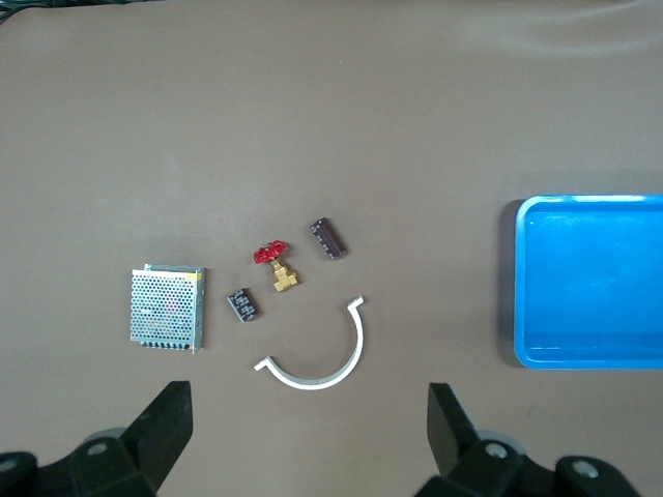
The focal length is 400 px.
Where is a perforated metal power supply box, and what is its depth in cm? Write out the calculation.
Position in the image: (167, 292)
Endpoints: (165, 348), (168, 266)
Apparent size = √((168 - 165)² + (348 - 266)²) = 82 px
Physical size ≈ 12.4 cm
Depth = focal length · physical size / apparent size = 400 · 12.4 / 82 = 60.5 cm
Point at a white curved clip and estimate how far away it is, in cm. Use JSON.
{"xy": [291, 380], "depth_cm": 62.5}
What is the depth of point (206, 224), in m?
0.634
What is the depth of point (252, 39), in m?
0.621
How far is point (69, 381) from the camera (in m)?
0.649
